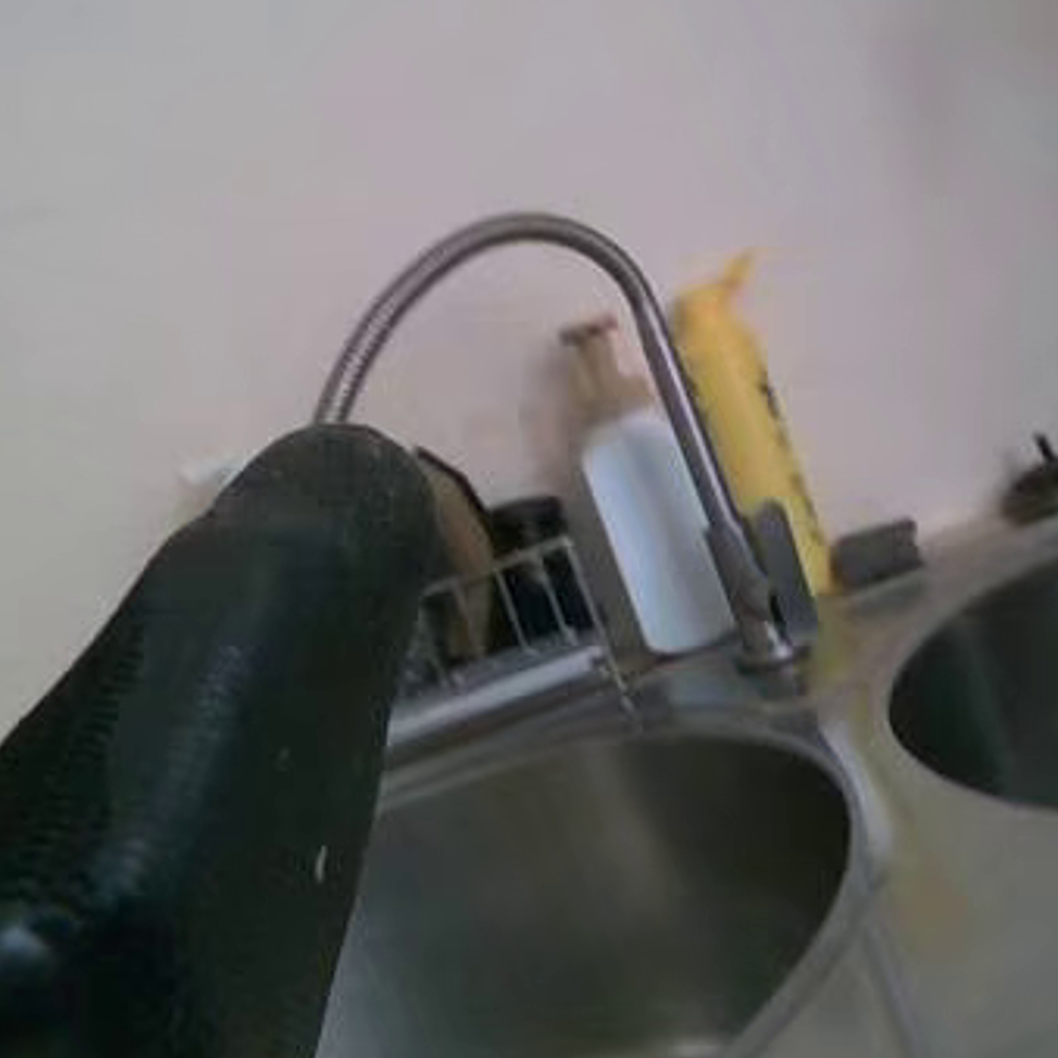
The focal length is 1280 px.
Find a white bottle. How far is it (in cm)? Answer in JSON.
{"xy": [644, 494], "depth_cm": 68.5}
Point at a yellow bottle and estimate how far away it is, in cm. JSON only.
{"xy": [719, 347], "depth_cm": 72.0}
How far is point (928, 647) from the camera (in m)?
0.613
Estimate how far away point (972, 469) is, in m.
0.785
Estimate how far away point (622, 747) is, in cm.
60.5
